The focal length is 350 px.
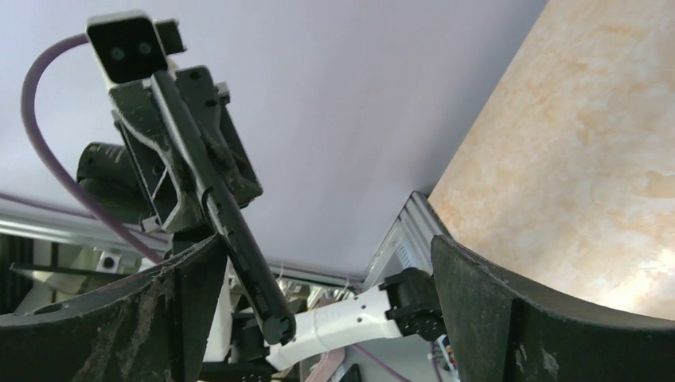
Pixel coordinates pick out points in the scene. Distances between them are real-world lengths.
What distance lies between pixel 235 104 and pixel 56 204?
15.91 inches

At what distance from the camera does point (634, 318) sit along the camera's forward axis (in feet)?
0.208

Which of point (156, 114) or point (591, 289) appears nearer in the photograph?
point (156, 114)

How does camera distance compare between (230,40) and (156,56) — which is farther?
(230,40)

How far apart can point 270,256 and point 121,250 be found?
1.014 feet

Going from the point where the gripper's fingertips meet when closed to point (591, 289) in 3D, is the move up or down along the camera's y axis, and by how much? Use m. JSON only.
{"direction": "down", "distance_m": 0.090}

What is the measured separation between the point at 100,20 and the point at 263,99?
393mm

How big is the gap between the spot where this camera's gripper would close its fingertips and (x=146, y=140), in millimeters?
119

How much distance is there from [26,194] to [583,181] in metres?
0.913

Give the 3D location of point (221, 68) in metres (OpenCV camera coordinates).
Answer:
(-0.194, -0.209, 0.572)

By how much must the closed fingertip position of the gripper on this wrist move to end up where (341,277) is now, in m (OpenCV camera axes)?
(0.012, 0.196, 0.740)

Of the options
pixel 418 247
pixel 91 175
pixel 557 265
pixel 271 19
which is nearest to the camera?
pixel 91 175

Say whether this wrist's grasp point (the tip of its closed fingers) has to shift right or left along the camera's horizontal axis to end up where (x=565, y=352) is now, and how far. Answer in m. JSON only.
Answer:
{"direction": "right", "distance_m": 0.046}

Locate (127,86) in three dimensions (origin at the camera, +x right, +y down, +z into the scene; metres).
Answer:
(-0.136, -0.069, 0.221)

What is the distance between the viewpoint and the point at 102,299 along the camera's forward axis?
7.8cm

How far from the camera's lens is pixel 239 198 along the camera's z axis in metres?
0.212

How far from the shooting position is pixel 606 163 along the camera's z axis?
0.408 metres

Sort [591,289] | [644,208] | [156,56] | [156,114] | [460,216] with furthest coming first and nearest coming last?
[460,216] > [591,289] > [644,208] > [156,56] > [156,114]

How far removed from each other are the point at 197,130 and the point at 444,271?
0.128m

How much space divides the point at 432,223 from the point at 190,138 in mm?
598

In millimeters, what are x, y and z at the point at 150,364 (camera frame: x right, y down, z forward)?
(-48, 43, 87)

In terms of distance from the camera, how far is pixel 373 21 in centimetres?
57.2

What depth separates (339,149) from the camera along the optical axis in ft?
2.271

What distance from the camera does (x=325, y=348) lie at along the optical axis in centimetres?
49.7

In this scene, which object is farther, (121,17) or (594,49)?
(594,49)

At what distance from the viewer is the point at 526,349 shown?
0.249 ft

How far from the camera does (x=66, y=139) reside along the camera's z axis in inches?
23.43
